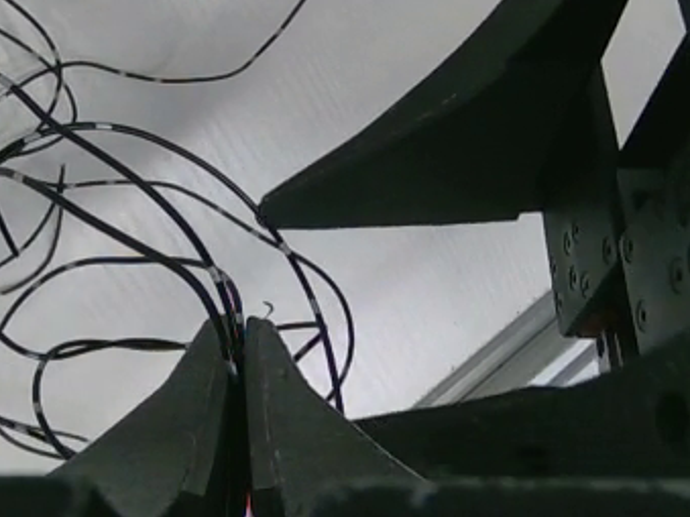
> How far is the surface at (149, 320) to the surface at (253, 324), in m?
Approximately 0.186 metres
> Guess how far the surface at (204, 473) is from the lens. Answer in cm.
Approximately 8.0 centimetres
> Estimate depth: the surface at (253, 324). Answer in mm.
Approximately 139 millimetres
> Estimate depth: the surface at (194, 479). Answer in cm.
Approximately 7.8 centimetres
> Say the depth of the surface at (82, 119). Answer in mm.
Approximately 278 millimetres
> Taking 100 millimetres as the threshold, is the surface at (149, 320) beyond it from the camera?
Yep
